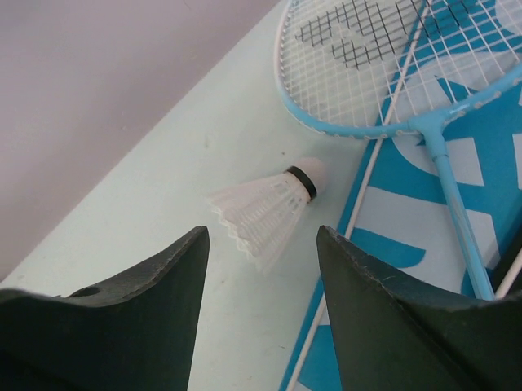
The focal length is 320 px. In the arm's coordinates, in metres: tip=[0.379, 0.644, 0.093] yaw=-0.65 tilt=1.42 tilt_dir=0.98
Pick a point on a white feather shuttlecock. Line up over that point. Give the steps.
White feather shuttlecock: at (259, 211)
Where the gripper would land: (302, 268)
Error right in the picture: about -0.019 m
Error up in the picture: about 0.033 m
Picture right, in the arm's axes = (cos(yaw), sin(yaw)) = (cos(-0.65), sin(-0.65)) = (0.796, -0.605)
Picture up, in the arm's axes = (-sin(yaw), cos(yaw)) = (0.605, 0.796)
Move = error right * picture right + error up * picture up = -0.019 * (0.796, -0.605) + 0.033 * (0.605, 0.796) = (0.005, 0.038) m
Target = tip + move = (0.379, 0.644) + (0.005, 0.038) = (0.384, 0.682) m
Length of the move = sqrt(0.005^2 + 0.038^2) = 0.038 m
Lined up to begin with (within 0.02 m)? 0.038 >= 0.02, so no
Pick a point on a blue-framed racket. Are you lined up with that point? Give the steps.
Blue-framed racket: at (351, 57)
Where the gripper would land: (302, 268)
Error right in the picture: about 0.054 m
Error up in the picture: about 0.152 m
Picture right, in the arm's axes = (cos(yaw), sin(yaw)) = (cos(-0.65), sin(-0.65)) = (0.796, -0.605)
Picture up, in the arm's axes = (-sin(yaw), cos(yaw)) = (0.605, 0.796)
Move = error right * picture right + error up * picture up = 0.054 * (0.796, -0.605) + 0.152 * (0.605, 0.796) = (0.135, 0.088) m
Target = tip + move = (0.379, 0.644) + (0.135, 0.088) = (0.514, 0.732) m
Length of the move = sqrt(0.135^2 + 0.088^2) = 0.161 m
Lined up (within 0.02 m)? 0.161 >= 0.02, so no
